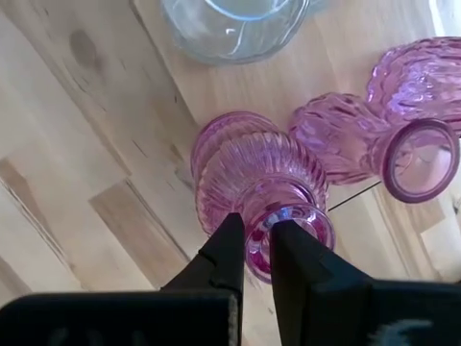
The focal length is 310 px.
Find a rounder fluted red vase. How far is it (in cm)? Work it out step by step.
Location: (335, 123)
Edges: (291, 124), (455, 172)
Span in pixels = sqrt((455 - 291)^2 + (172 - 124)^2) = 171 px
Actual span ≈ 9.8 cm
Distance = focal length * actual span / span in pixels = 310 * 9.8 / 171 = 17.8 cm
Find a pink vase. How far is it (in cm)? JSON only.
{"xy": [258, 172], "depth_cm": 12.7}
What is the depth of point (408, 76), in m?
0.21
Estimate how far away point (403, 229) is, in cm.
33.2
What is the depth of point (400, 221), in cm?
32.9
